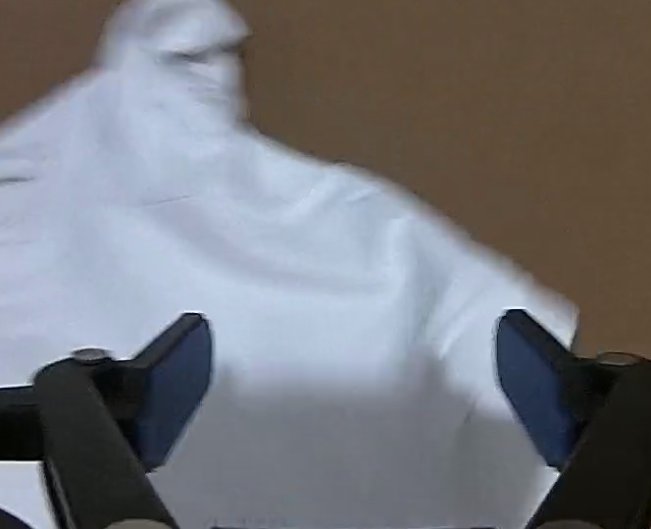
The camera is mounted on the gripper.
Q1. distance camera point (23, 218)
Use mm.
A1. 375

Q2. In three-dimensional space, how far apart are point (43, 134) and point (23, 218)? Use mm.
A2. 70

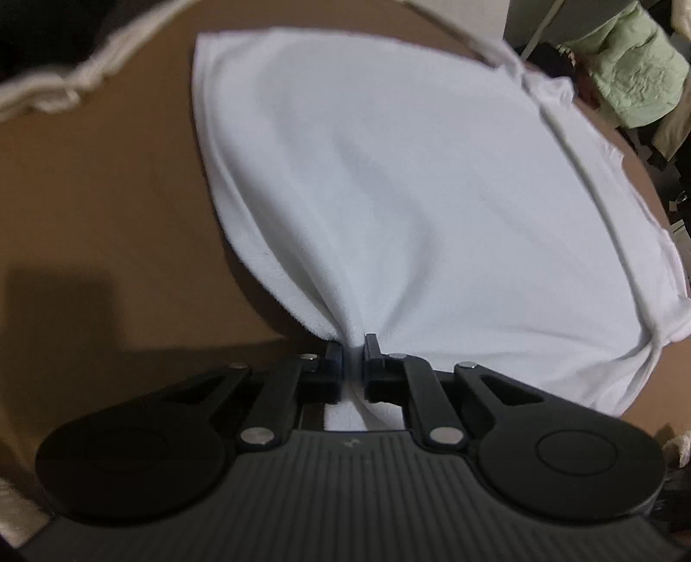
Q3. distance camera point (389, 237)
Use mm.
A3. 189

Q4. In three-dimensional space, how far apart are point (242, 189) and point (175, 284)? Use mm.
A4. 66

